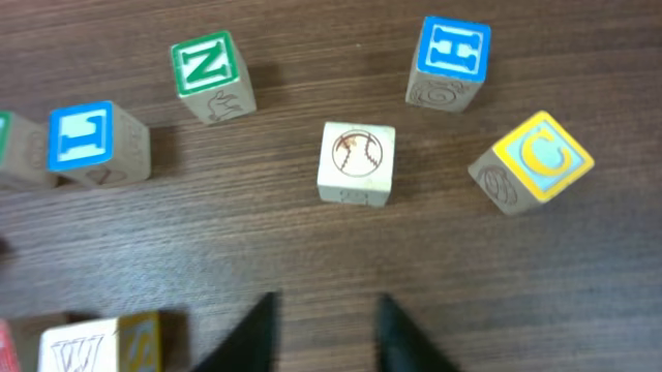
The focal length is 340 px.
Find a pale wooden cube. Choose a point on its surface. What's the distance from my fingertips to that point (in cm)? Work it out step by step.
Where the fingertips would meet: at (327, 308), depth ≈ 9.5 cm
Pale wooden cube: at (355, 174), depth ≈ 14.0 cm
Forward = object depth − fingertip depth = 14.0 − 9.5 = 4.5 cm
Right of the fingertips ≈ 1.2 cm
Down from the fingertips ≈ -4.0 cm
Distance = √(forward² + right² + down²) = √(4.5² + 1.2² + (-4.0)²) = 6.1 cm
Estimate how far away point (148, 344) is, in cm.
14.5
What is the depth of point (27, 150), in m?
0.16
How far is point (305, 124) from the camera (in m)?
0.18
